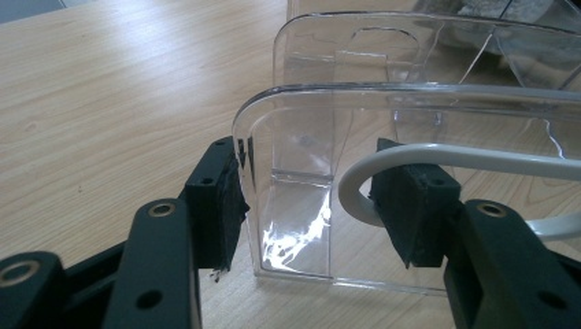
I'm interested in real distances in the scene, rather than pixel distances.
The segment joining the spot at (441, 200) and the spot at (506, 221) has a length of 1.4cm.
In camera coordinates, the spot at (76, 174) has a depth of 22.4cm.
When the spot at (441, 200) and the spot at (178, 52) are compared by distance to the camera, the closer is the spot at (441, 200).
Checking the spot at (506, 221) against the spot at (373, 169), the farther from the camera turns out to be the spot at (373, 169).
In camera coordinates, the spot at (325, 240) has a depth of 19.9cm.
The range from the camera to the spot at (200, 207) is 7.8cm.
